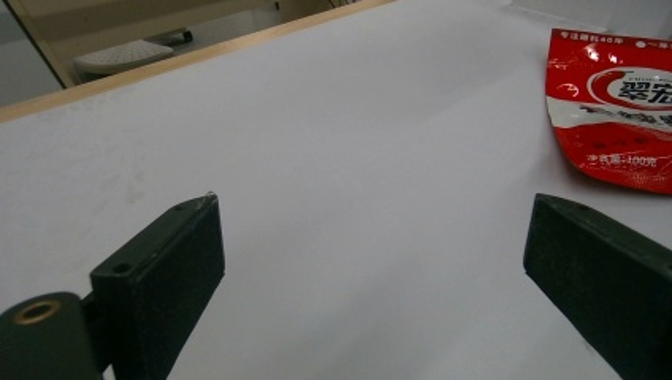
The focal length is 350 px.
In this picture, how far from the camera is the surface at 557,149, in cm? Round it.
Approx. 26 cm.

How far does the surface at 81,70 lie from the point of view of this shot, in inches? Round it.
Approx. 62 in.

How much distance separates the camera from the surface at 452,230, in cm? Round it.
Approx. 21 cm.

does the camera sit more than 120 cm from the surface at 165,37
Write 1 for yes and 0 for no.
1

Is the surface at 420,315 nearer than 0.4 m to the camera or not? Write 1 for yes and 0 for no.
1

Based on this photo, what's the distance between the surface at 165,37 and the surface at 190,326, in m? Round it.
Approx. 2.20 m.

